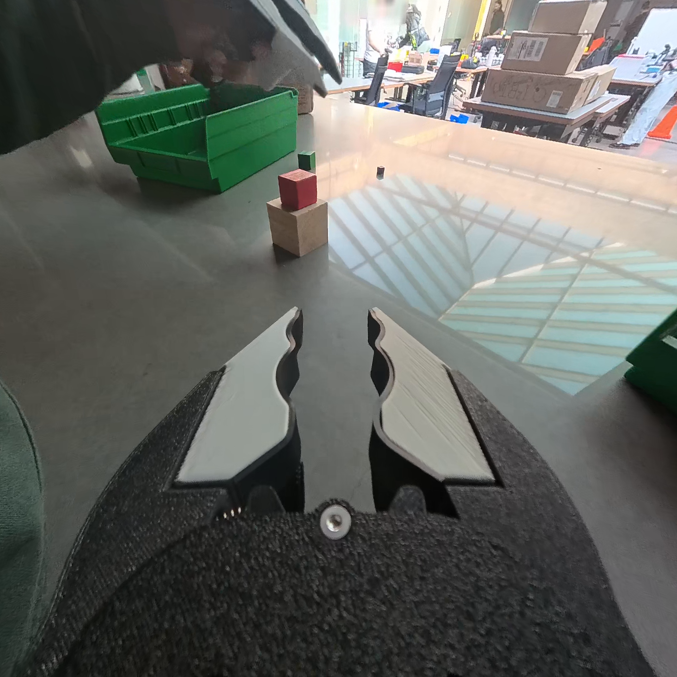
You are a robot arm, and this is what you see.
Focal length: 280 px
Prompt: depth from camera for the spot at pixel x=573, y=399
Use a full sentence.
Response: The spot at pixel x=573, y=399 is at a depth of 8.5 inches.

Prompt: What depth would a depth sensor at the camera report for the spot at pixel x=634, y=392? Use a full sentence.
Response: The camera is separated from the spot at pixel x=634, y=392 by 8.7 inches.

Prompt: Please give distance of the spot at pixel x=96, y=400 from the spot at pixel x=573, y=399. Use a full sentence.
Response: The actual distance between the spot at pixel x=96, y=400 and the spot at pixel x=573, y=399 is close to 14.1 inches.

Prompt: Depth-wise, the spot at pixel x=637, y=61 or the spot at pixel x=596, y=463: which comes first? Use a full sentence.
Response: Measured from the camera, the closer of the spot at pixel x=637, y=61 and the spot at pixel x=596, y=463 is the spot at pixel x=596, y=463.

Prompt: Camera-to-spot at pixel x=675, y=183 range? Use a full sentence.
Response: From the look of it, the spot at pixel x=675, y=183 is 20.5 inches from the camera.

Prompt: How much distance separates the camera from the spot at pixel x=615, y=571? Use a full sentence.
Response: The depth of the spot at pixel x=615, y=571 is 5.8 inches.

